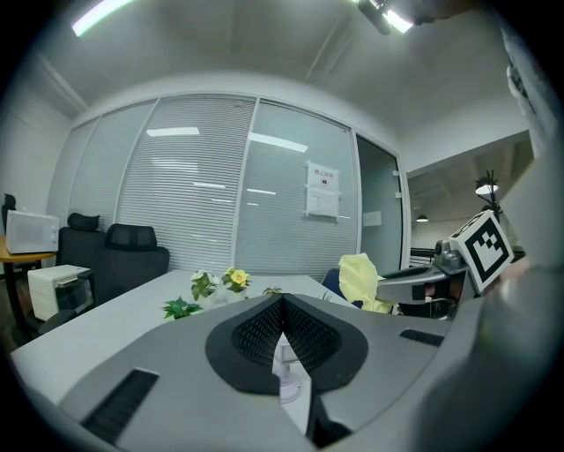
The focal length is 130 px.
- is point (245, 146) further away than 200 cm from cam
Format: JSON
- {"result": false}
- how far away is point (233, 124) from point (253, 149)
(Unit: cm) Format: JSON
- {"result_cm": 34.2}
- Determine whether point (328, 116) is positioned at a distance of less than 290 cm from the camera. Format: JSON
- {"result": true}
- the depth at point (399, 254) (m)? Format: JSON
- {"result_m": 1.508}
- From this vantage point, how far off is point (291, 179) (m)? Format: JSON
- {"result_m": 1.070}
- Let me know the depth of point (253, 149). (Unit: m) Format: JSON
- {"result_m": 1.006}
